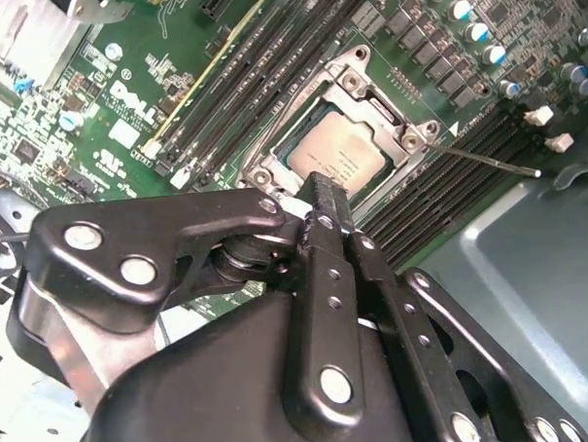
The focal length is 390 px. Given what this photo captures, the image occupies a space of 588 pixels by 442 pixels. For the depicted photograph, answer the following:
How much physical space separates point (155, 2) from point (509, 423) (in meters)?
0.205

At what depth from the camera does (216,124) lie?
0.685 ft

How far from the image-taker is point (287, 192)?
225 mm

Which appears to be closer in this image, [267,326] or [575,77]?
[267,326]

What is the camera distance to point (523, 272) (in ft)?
0.637

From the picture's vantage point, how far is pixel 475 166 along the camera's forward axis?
0.224m

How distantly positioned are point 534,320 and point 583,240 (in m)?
0.046

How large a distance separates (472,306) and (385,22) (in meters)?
0.152

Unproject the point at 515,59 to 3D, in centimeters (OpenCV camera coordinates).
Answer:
(11.6, -8.4, 19.8)

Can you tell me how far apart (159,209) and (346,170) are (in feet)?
0.476

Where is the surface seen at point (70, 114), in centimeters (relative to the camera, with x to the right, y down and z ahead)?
(-12.2, -5.8, 20.8)

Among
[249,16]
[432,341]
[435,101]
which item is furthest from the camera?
[435,101]

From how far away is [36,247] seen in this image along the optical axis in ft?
0.213

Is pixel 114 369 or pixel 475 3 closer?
pixel 114 369

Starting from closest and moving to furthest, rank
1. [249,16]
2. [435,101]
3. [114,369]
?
[114,369] < [249,16] < [435,101]

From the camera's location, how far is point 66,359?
65mm

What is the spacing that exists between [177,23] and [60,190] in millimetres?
122

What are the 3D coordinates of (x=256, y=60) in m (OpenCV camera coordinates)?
(-0.019, -0.081, 0.194)

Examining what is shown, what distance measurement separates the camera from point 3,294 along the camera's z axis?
0.251 metres

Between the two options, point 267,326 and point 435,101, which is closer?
point 267,326

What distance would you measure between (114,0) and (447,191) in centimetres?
19.4

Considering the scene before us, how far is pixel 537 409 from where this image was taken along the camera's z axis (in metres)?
0.085

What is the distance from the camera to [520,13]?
0.616 ft
